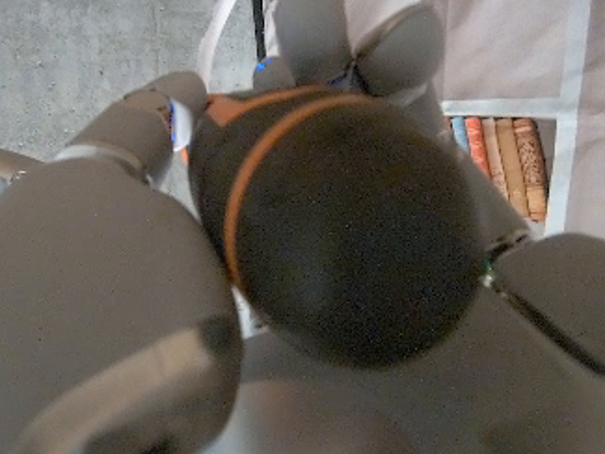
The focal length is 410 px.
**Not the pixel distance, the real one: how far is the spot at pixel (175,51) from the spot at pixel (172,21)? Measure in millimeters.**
About 56 mm

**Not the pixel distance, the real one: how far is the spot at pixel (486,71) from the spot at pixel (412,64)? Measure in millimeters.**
About 464 mm

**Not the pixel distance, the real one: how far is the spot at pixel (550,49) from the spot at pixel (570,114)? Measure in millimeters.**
About 66 mm

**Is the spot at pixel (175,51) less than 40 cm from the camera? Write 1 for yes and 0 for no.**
0

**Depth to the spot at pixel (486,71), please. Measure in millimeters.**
About 515 mm

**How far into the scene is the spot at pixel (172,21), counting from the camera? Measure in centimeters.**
About 83.3 cm

